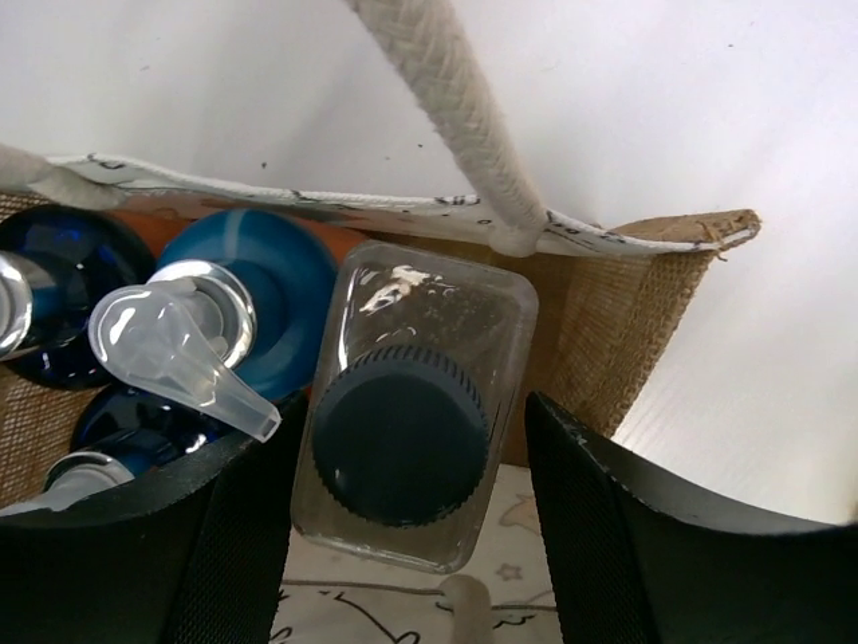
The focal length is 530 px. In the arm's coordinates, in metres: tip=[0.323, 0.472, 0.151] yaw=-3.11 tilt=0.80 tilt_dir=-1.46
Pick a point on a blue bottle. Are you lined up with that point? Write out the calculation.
Blue bottle: pixel (63, 255)
Spot straight below the gripper: (415, 397)
Gap right in the picture ≈ -0.097 m
Gap up in the picture ≈ 0.040 m
Picture right, in the arm's axes = (cos(yaw), sin(yaw)) = (cos(-3.11), sin(-3.11)) = (-1.000, -0.032)
Picture up, in the arm's axes = (-sin(yaw), cos(yaw)) = (0.032, -1.000)
Move = gap right × picture right + gap up × picture up = -0.097 × (-1.000, -0.032) + 0.040 × (0.032, -1.000) = (0.098, -0.037) m
Target = tip + move = (0.323, 0.472) + (0.098, -0.037) = (0.421, 0.435) m
Distance to move = √(0.098² + (-0.037)²) = 0.105 m
Lined up (within 0.02 m)? 0.105 ≥ 0.02, so no
